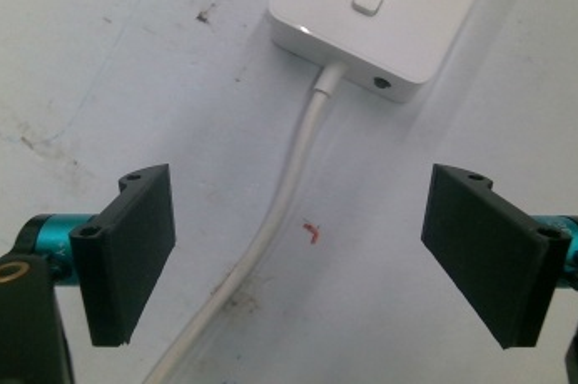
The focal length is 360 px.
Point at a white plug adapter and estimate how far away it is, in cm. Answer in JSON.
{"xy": [381, 27], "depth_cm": 16.9}
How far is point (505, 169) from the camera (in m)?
0.186
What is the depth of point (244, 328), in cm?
19.1
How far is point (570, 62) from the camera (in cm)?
18.7
